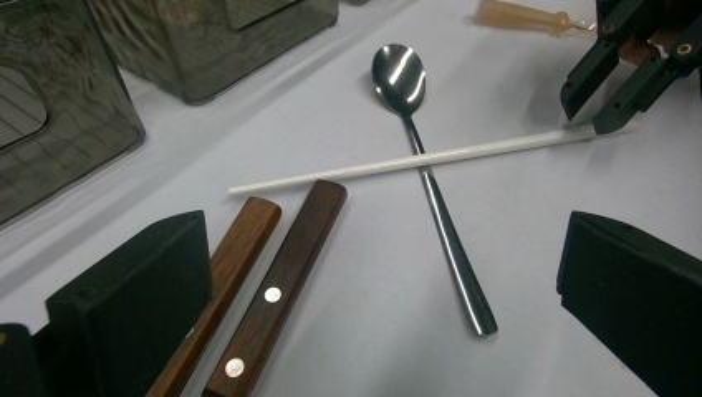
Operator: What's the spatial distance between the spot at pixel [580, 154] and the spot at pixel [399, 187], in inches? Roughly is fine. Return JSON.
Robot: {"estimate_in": 5}
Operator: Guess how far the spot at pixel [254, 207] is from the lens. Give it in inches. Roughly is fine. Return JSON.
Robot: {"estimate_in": 6}
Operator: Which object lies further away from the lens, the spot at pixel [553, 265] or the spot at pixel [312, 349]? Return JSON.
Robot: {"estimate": "spot at pixel [553, 265]"}
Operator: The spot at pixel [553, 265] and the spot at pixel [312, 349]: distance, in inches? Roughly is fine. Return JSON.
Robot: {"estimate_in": 4}
